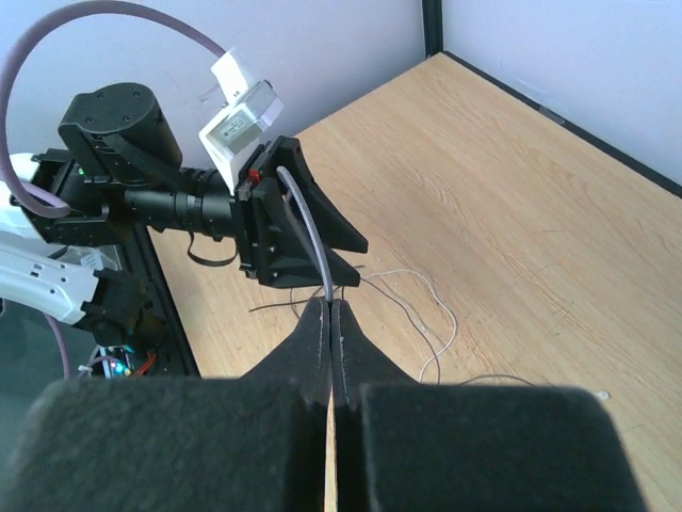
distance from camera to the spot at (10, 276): 47.2 centimetres.
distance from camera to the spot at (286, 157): 34.8 centimetres.
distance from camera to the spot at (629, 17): 54.6 centimetres.
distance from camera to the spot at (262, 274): 35.7 centimetres.
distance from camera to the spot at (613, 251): 55.8 centimetres.
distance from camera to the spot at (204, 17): 68.2 centimetres.
